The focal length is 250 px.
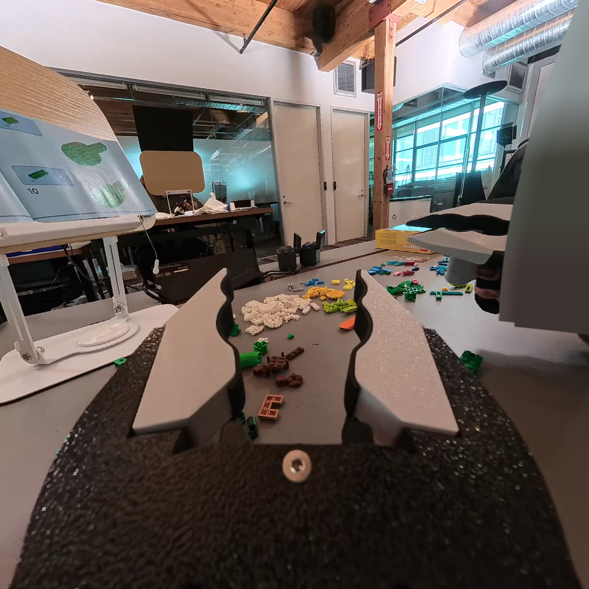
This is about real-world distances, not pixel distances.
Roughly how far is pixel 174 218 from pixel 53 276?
69.9 cm

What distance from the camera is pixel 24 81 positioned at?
1.001ft

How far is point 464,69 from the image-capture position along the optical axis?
4.03 m

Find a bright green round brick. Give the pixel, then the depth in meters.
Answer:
[250, 359], 0.268 meters

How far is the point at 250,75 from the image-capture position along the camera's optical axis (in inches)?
139.86

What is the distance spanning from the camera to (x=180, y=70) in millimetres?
3112

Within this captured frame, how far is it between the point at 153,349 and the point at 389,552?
0.08 meters

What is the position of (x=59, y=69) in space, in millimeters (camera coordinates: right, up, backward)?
(-2435, 2334, -2563)

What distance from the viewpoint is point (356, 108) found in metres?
4.64

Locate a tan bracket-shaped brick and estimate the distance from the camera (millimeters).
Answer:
(268, 408), 210 millimeters

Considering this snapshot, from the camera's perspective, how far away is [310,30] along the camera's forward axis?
3.76 m

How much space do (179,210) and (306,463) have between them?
1.89 metres

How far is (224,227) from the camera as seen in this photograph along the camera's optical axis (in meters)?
1.75

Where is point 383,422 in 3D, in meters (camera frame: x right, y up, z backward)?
(0.024, -0.034, -0.066)

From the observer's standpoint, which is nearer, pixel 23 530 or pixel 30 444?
pixel 23 530

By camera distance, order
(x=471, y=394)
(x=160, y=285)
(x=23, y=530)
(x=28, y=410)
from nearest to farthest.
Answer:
1. (x=471, y=394)
2. (x=23, y=530)
3. (x=28, y=410)
4. (x=160, y=285)

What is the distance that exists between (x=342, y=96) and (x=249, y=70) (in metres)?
1.79

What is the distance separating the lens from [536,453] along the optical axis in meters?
0.16

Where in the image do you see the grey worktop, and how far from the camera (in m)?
(318, 424), 0.197 m
